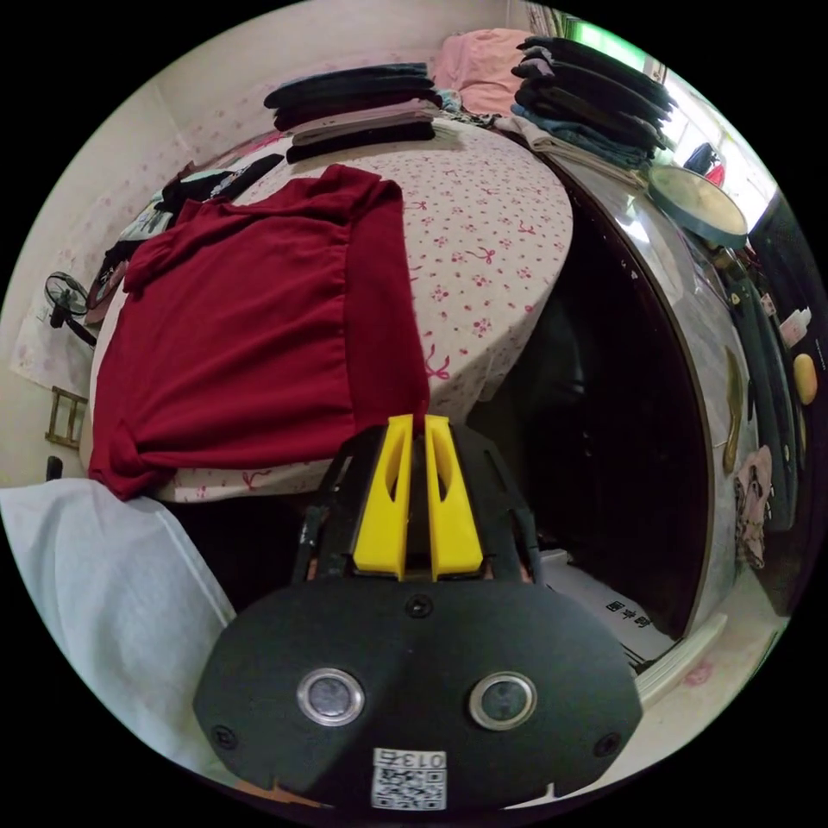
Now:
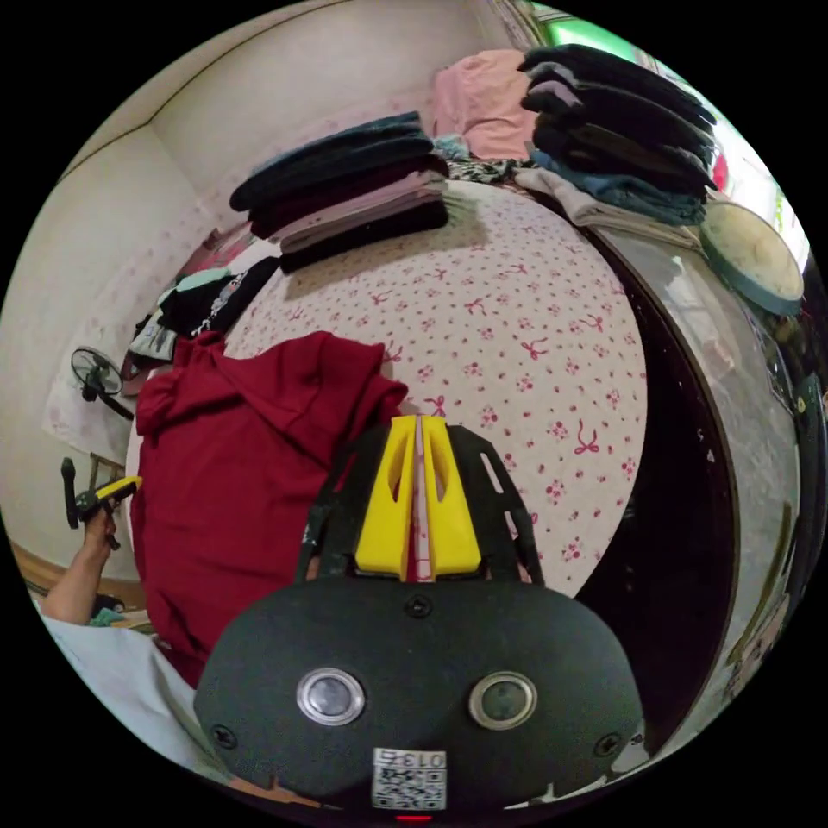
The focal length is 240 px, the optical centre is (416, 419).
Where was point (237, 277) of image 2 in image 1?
[237, 171]
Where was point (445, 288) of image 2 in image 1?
[428, 164]
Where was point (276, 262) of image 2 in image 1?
[280, 157]
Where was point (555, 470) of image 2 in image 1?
[503, 235]
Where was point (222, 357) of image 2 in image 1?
[232, 206]
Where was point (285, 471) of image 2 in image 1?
[296, 234]
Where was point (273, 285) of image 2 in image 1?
[278, 170]
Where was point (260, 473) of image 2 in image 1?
[271, 243]
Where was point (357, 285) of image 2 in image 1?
[358, 162]
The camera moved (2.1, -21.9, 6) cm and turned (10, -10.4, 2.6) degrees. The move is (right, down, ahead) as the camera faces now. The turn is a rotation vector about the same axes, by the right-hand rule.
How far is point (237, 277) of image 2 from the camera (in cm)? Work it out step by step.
Match in image 1: (237, 171)
Lens distortion: too large to triangulate
Depth by eye ≈ 46.2 cm
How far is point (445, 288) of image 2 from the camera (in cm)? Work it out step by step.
Match in image 1: (428, 164)
Lens distortion: too large to triangulate
Depth by eye ≈ 27.6 cm
